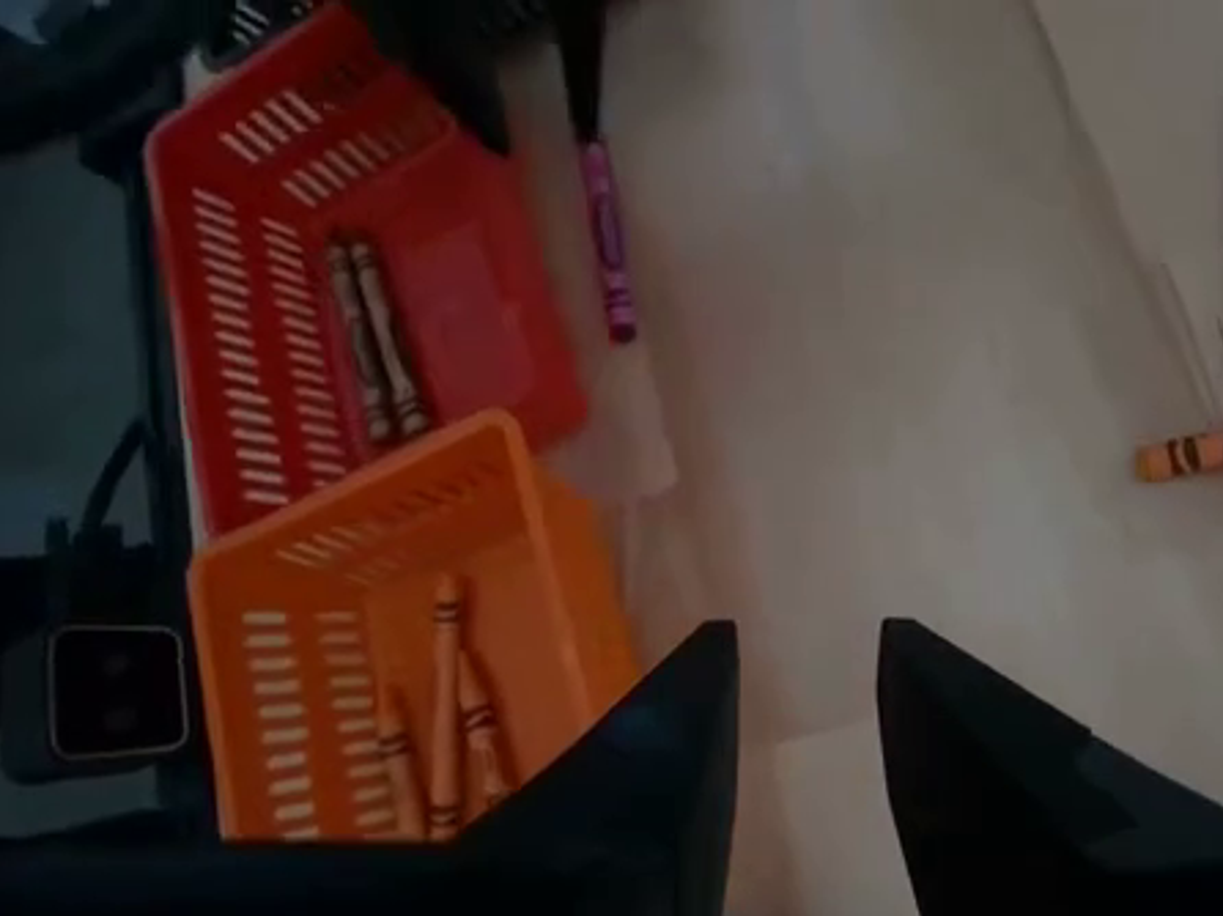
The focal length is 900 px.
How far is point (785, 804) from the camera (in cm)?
24.1
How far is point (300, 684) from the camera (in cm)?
26.3
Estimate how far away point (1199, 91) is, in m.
0.235
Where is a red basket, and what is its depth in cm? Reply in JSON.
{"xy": [319, 149], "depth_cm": 30.9}
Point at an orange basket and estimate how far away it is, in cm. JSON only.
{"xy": [313, 580], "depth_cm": 27.2}
